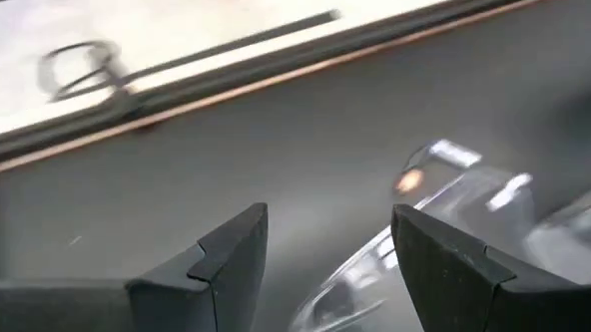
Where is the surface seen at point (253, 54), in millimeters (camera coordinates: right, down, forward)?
(-43, -113, 325)

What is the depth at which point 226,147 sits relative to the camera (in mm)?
311

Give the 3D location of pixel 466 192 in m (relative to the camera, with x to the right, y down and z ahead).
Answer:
(0.164, 0.026, 0.305)

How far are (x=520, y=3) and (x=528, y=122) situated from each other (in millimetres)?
161

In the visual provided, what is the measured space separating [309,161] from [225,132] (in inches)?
3.44

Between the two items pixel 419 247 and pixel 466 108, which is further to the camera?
pixel 466 108

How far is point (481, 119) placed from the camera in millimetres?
332

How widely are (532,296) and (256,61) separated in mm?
312

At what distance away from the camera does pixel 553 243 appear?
293 millimetres

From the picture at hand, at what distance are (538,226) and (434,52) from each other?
0.206 meters

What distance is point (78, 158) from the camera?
0.995 feet

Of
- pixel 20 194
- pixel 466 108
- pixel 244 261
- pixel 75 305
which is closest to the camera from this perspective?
pixel 75 305

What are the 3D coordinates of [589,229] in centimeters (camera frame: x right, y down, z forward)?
(27.8, 6.0, 29.9)

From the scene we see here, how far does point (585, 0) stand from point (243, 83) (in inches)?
17.11

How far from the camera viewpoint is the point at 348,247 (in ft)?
0.936

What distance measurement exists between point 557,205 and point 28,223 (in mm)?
487

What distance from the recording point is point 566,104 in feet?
1.122

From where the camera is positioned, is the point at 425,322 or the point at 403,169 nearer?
the point at 425,322

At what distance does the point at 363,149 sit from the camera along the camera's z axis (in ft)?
1.035

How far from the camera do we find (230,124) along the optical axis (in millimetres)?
318

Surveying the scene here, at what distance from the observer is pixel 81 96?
308 millimetres

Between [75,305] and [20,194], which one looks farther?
[20,194]

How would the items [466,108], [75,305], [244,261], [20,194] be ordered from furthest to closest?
[466,108]
[20,194]
[244,261]
[75,305]
